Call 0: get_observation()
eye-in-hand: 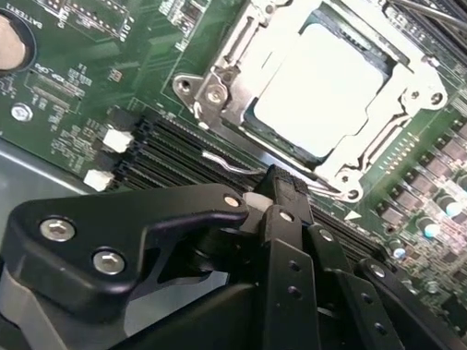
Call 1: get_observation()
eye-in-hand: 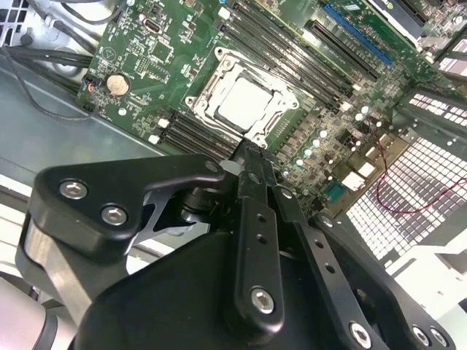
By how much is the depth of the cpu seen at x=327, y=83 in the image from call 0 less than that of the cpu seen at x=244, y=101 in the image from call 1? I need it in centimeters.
14.6 cm
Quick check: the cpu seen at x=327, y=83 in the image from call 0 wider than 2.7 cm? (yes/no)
yes
